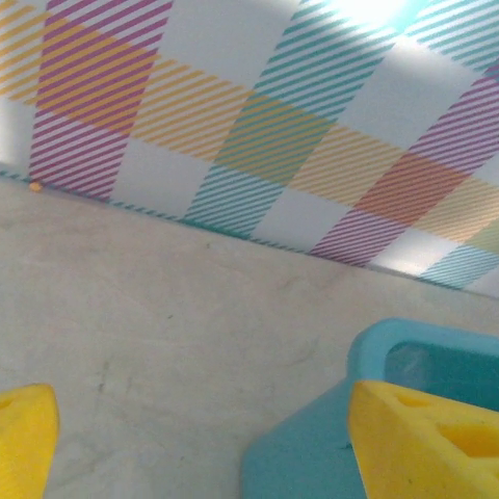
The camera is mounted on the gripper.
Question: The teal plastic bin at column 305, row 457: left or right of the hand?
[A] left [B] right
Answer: B

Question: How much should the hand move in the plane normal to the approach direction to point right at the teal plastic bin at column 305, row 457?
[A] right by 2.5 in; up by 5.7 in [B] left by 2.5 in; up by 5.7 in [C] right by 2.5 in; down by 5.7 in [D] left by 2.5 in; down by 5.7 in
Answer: C

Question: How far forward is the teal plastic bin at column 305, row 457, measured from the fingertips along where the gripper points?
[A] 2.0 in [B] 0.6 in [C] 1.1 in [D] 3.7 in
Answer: D

